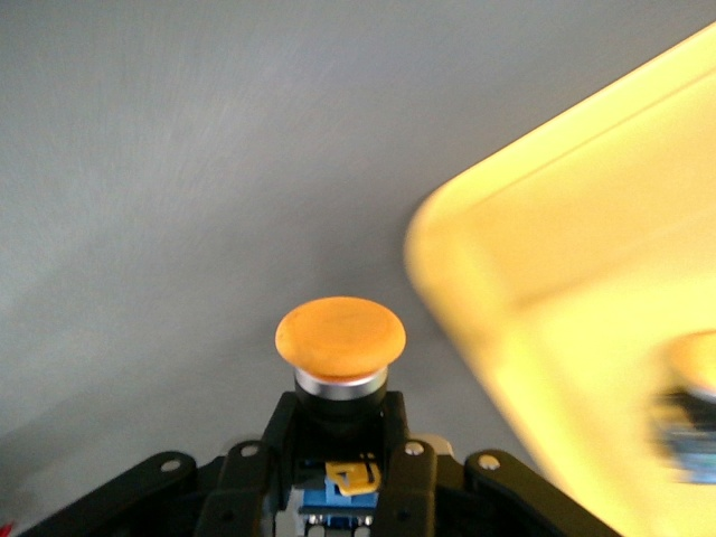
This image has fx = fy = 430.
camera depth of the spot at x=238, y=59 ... 19.2 centimeters
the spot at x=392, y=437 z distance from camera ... 12.8 centimeters
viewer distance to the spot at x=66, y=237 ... 24.4 centimeters
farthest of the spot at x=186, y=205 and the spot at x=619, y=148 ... The spot at x=186, y=205
